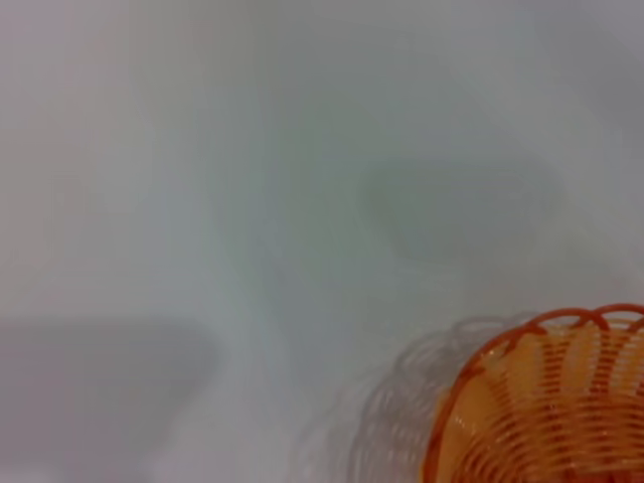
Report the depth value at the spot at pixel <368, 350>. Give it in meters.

0.272

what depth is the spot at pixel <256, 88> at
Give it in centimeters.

31.5

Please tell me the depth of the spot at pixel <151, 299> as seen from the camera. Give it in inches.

10.1

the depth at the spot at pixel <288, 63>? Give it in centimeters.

32.7

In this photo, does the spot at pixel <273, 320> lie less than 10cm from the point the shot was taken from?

No

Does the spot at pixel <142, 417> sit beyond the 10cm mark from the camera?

Yes

